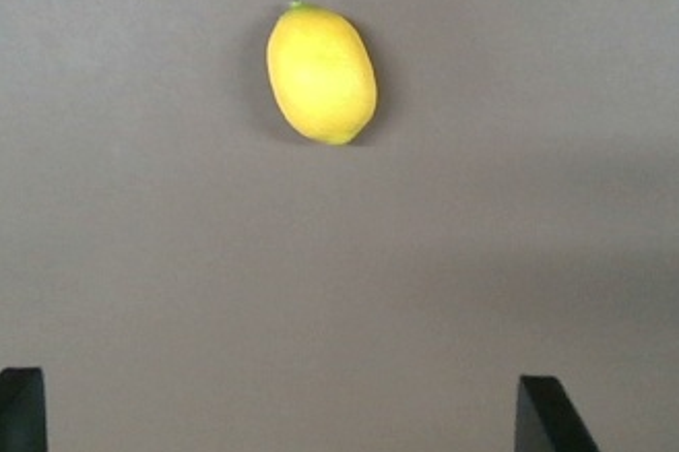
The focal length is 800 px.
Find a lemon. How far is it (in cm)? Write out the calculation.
Pixel: (318, 67)
Edges: (303, 2), (338, 143)
Size in the image = sqrt((338 - 303)^2 + (143 - 2)^2) = 145 px
Physical size: about 9.0 cm
Depth = focal length * physical size / size in the image = 800 * 9.0 / 145 = 49.7 cm
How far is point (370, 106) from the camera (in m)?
0.493
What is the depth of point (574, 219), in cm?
53.0
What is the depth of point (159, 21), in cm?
52.8
